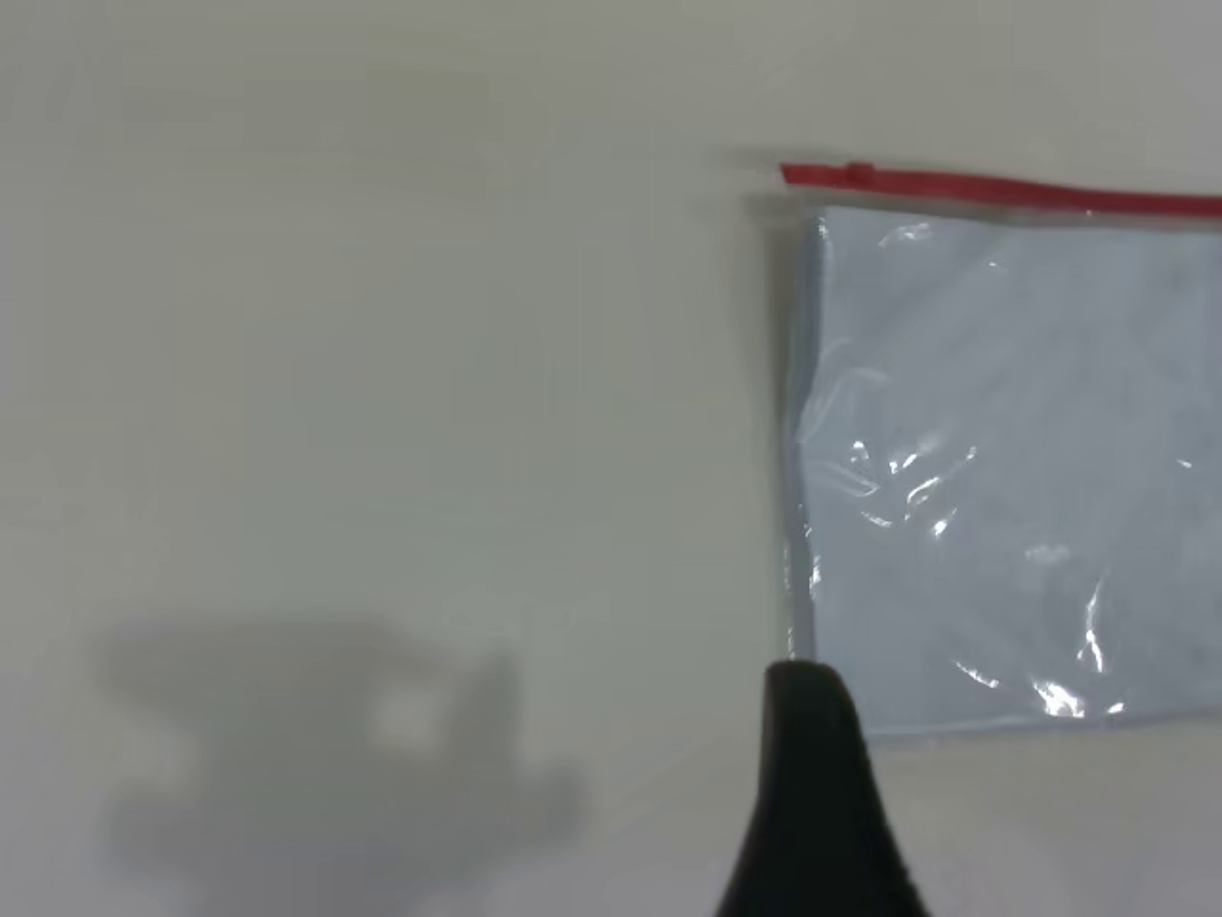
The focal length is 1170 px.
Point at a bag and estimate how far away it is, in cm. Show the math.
Location: (1003, 428)
Opposite edges: (1002, 180), (1002, 725)
Span in pixels = 725 - 180 = 545 px
Physical span ≈ 23.0 cm
Depth = focal length * physical span / span in pixels = 1170 * 23.0 / 545 = 49.4 cm
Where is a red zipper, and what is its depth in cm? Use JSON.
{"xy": [860, 176], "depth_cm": 47.6}
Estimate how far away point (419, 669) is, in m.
0.42
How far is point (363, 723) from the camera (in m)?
0.42
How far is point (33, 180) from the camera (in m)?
0.42
